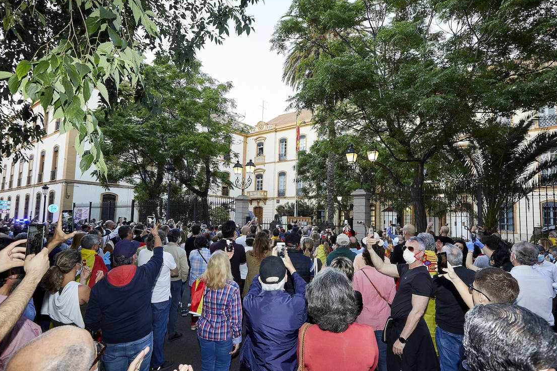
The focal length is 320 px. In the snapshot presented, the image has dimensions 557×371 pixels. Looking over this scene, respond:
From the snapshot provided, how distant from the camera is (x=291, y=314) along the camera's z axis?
2.74m

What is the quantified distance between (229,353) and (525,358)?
2.81 meters

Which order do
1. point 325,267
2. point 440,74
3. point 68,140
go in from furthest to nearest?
1. point 68,140
2. point 440,74
3. point 325,267

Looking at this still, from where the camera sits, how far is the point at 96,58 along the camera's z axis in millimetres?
2078

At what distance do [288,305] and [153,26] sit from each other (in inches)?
97.5

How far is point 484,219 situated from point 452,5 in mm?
7085

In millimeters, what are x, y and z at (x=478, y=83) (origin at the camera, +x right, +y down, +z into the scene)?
(5853, -2958, 9233)

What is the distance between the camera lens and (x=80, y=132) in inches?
73.3

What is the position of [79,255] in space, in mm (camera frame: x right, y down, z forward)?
(-2180, 777, 3606)

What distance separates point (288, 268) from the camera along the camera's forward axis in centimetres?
313

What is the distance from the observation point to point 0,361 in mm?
2056

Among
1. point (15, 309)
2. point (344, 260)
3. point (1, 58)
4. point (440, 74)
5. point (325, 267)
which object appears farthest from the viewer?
point (440, 74)

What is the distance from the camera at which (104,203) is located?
3048cm

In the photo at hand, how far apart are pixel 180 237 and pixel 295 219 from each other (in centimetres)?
1847

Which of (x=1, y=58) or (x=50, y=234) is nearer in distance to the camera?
(x=1, y=58)

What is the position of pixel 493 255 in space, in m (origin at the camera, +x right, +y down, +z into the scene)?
(3.06, 0.99, 4.45)

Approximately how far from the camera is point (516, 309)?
4.88ft

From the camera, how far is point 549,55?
955 centimetres

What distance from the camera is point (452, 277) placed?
268cm

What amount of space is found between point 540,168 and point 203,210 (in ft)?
48.9

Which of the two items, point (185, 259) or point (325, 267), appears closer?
point (325, 267)

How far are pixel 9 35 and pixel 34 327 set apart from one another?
5221 millimetres
